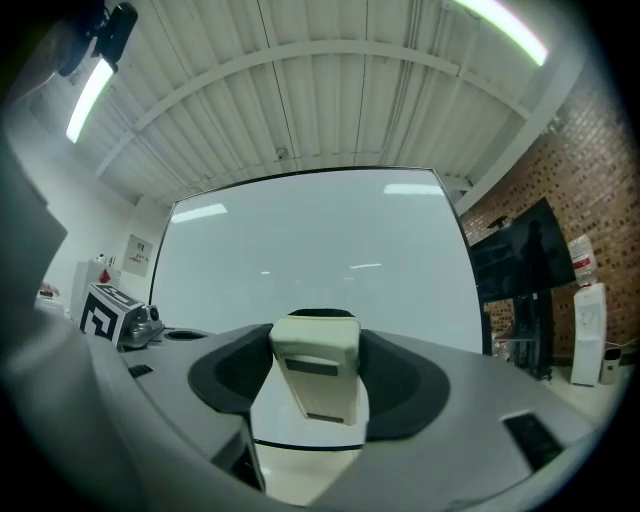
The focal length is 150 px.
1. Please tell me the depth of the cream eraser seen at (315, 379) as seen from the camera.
About 8.2 centimeters
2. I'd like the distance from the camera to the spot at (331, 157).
About 167.2 centimeters
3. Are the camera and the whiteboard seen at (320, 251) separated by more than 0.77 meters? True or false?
False
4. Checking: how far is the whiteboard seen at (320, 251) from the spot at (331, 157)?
About 172.5 centimeters
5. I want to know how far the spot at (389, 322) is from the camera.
About 34.1 centimeters
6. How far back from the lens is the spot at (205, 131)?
About 113.4 centimeters
